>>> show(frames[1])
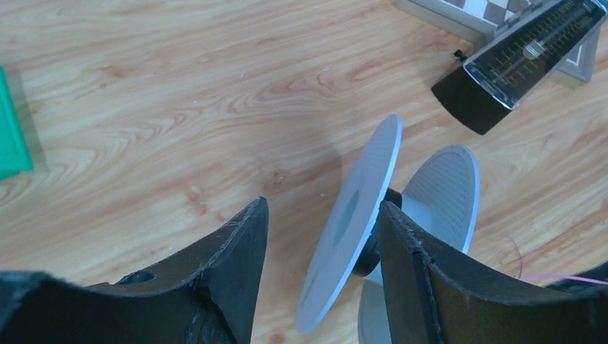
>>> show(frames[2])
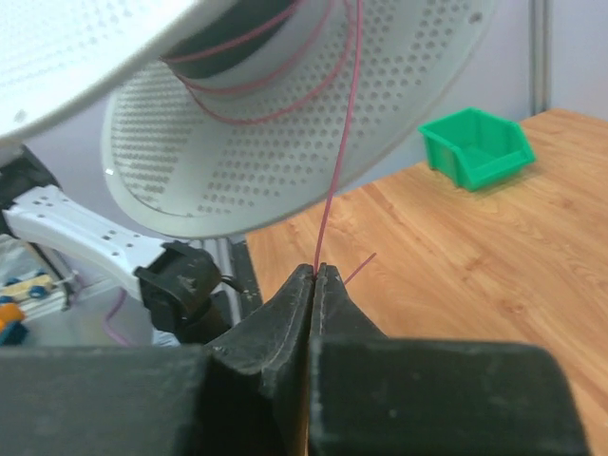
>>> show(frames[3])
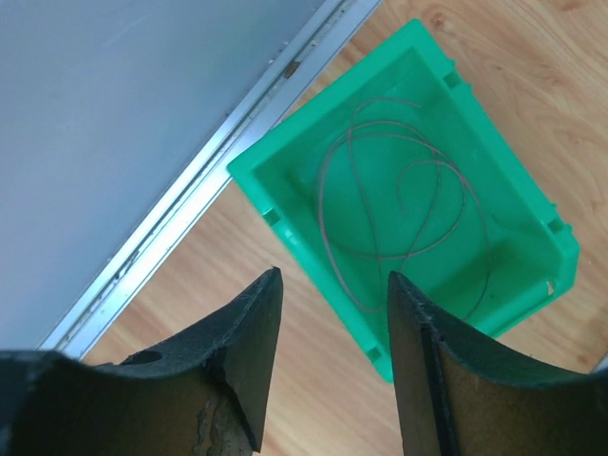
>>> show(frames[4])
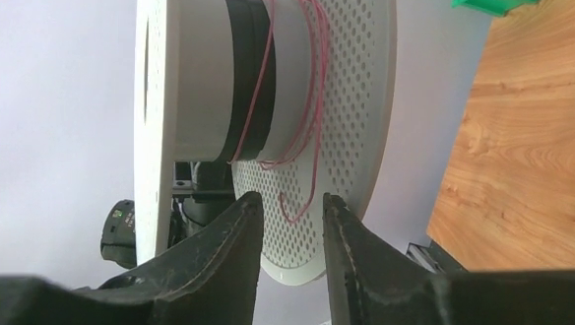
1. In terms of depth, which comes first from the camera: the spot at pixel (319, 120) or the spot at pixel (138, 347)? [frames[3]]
The spot at pixel (319, 120) is nearer the lens.
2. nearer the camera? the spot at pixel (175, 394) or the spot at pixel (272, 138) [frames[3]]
That would be the spot at pixel (175, 394).
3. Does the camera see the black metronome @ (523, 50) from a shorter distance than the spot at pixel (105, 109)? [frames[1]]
yes
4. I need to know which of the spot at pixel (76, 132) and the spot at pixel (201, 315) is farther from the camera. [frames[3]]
The spot at pixel (201, 315).
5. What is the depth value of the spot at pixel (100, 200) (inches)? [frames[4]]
Somewhere near 29.9 inches.
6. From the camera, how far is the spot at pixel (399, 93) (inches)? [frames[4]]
About 28.9 inches from the camera.
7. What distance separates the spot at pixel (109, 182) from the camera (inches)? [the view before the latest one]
Depth: 9.4 inches.
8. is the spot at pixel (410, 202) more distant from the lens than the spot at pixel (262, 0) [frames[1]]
no
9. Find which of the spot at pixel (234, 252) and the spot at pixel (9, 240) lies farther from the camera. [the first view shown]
The spot at pixel (9, 240) is the more distant one.
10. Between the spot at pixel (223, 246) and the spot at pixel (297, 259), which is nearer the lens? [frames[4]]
The spot at pixel (223, 246).
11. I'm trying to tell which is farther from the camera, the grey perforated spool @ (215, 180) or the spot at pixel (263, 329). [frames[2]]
The grey perforated spool @ (215, 180) is further away.
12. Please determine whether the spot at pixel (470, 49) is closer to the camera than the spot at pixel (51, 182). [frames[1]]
no
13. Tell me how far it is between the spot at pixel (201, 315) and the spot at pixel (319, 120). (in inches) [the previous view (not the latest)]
Close to 6.8 inches.
